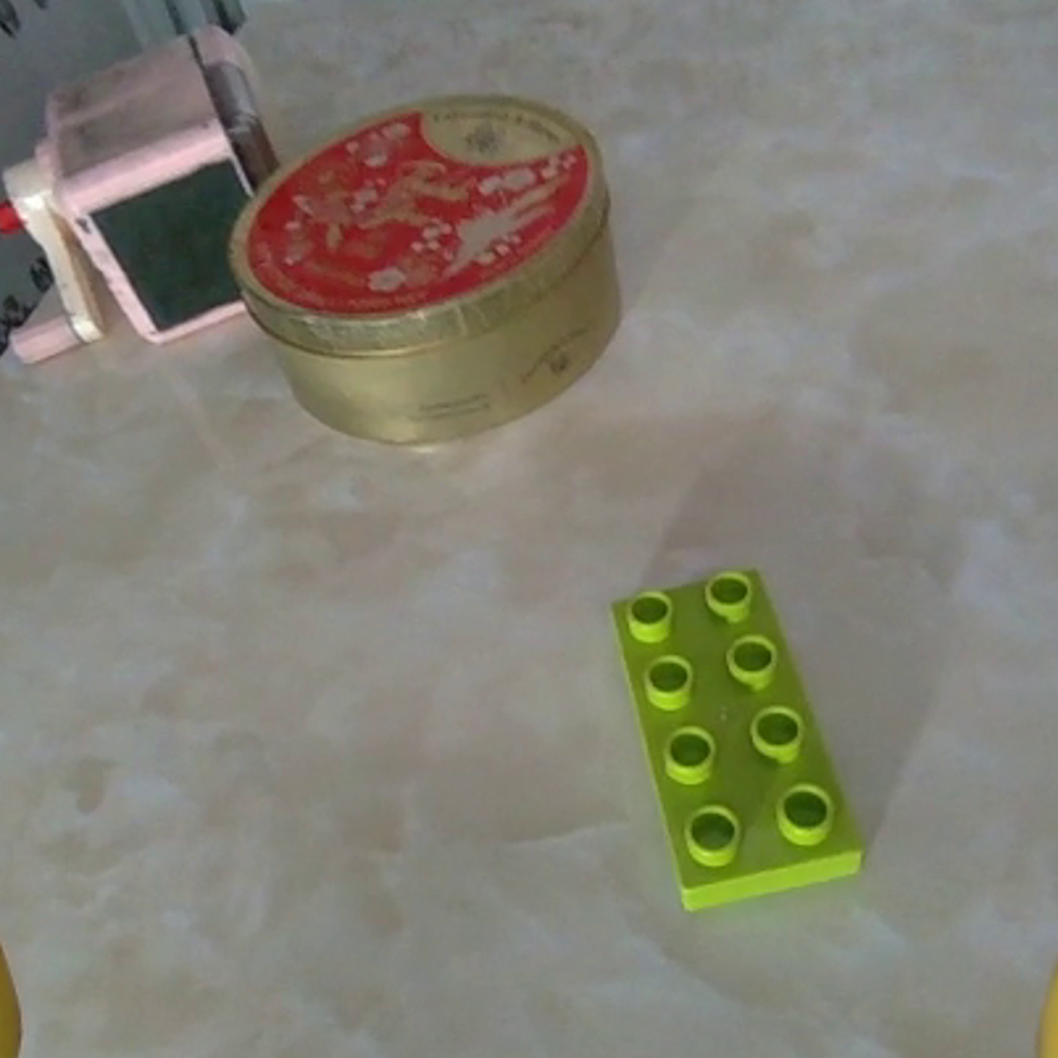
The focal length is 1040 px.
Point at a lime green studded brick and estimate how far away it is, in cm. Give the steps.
Position in the image: (735, 735)
Edge pixels: (647, 757), (814, 717)
Size in the image = sqrt((814 - 647)^2 + (757 - 717)^2) = 172 px
Actual size: about 3.1 cm
Depth = focal length * actual size / size in the image = 1040 * 3.1 / 172 = 18.7 cm
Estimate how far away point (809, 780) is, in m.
0.182
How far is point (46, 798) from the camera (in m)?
0.226
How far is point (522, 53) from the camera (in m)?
0.381
